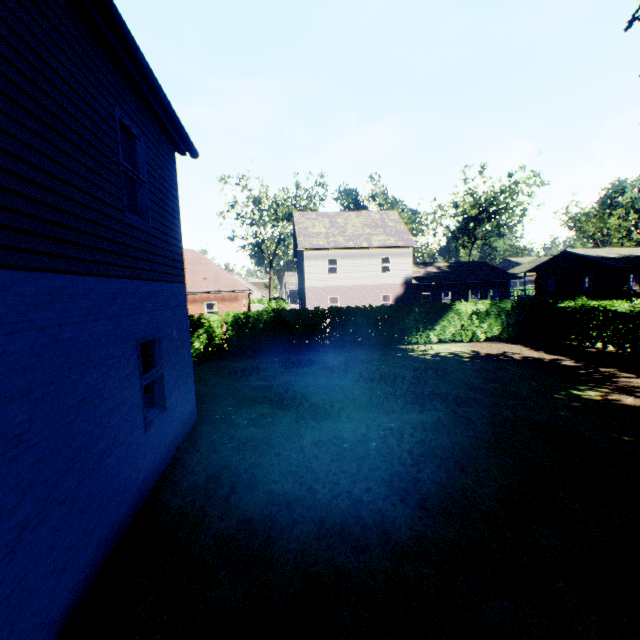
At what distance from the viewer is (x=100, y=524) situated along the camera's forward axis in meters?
3.86

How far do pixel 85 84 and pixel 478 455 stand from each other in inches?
329

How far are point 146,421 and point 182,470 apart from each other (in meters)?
1.34

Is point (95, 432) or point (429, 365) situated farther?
point (429, 365)

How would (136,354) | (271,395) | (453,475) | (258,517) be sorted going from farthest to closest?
(271,395)
(453,475)
(136,354)
(258,517)

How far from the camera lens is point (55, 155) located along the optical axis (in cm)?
340

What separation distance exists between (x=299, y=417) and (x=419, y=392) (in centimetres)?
387

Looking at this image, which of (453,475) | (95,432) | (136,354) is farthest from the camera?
(453,475)

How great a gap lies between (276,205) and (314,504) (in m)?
42.7

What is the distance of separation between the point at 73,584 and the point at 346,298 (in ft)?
89.8

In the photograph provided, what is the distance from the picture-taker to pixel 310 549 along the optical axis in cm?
400

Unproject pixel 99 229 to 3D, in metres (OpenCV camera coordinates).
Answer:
(-2.88, -1.18, 4.18)

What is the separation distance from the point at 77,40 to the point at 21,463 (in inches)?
189

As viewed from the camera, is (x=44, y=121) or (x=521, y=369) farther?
(x=521, y=369)

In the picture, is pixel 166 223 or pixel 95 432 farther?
pixel 166 223

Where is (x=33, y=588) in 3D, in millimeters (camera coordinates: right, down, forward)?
(-2518, 2360, 2812)

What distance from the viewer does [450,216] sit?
48.3 metres

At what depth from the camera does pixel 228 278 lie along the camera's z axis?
29.3 metres

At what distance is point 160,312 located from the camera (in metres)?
6.19

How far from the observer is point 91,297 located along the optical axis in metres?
3.92

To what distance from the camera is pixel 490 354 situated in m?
14.5

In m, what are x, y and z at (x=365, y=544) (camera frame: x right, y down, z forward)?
(0.58, 2.84, 4.05)

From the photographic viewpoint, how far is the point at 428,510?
15.1 ft
